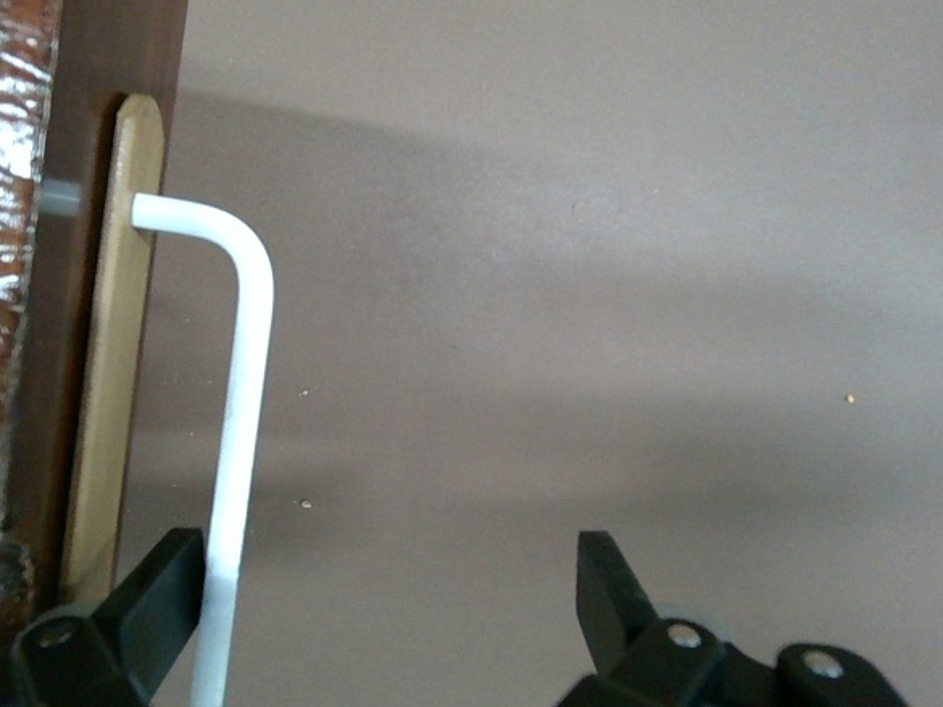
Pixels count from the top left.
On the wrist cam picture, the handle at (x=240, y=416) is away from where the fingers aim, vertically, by 4.7 centimeters up.
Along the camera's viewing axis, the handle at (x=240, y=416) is 12.9 centimeters out.
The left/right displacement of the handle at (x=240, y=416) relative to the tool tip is 2.9 centimeters left.
